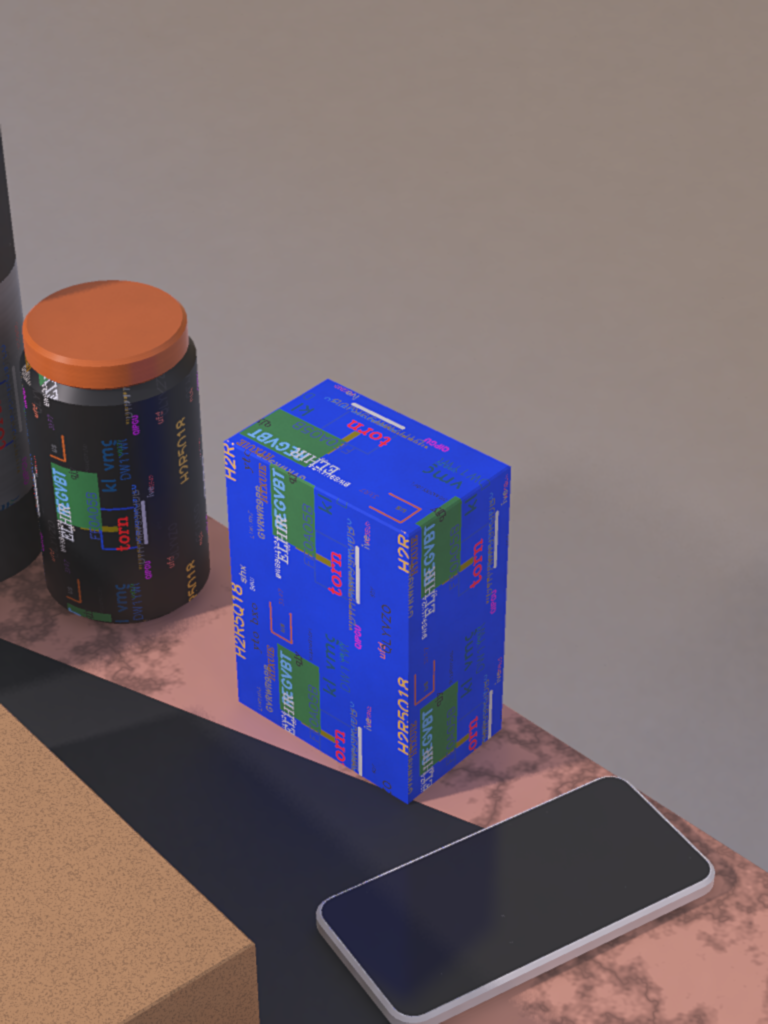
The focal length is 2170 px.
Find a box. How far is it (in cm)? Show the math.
Pixel: (369, 584)
Opposite edges: (356, 772), (369, 398)
Span in the image = sqrt((369 - 356)**2 + (772 - 398)**2) = 374 px
True span ~ 16.1 cm
Distance from the camera = focal length * true span / span in the image = 2170 * 16.1 / 374 = 93.4 cm
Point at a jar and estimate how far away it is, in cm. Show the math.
Pixel: (116, 450)
Opposite edges: (98, 281), (138, 622)
Span in the image = sqrt((138 - 98)**2 + (622 - 281)**2) = 343 px
True span ~ 15.8 cm
Distance from the camera = focal length * true span / span in the image = 2170 * 15.8 / 343 = 100.0 cm
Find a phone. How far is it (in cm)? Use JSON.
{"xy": [512, 901], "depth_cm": 86.3}
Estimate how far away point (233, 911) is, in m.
0.870
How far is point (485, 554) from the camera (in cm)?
88.6
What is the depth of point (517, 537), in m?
2.533
